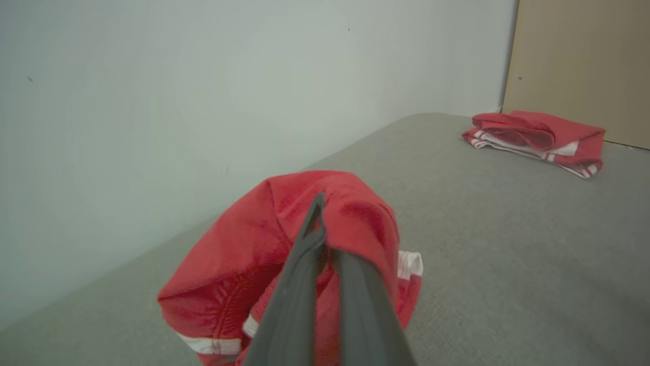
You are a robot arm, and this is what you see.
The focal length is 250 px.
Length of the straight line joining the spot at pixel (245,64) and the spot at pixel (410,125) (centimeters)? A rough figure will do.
The spot at pixel (245,64) and the spot at pixel (410,125) are 37 centimeters apart.
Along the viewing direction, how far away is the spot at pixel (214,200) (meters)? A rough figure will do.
In camera coordinates, the spot at pixel (214,200) has a depth of 0.53 meters.
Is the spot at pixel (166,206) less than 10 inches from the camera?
No.
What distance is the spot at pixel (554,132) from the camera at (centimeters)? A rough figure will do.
In this image, the depth of the spot at pixel (554,132) is roughly 32 centimeters.
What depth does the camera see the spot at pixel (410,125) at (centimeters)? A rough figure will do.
The spot at pixel (410,125) sits 54 centimeters from the camera.
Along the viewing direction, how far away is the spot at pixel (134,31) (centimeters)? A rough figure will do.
The spot at pixel (134,31) is at a depth of 37 centimeters.
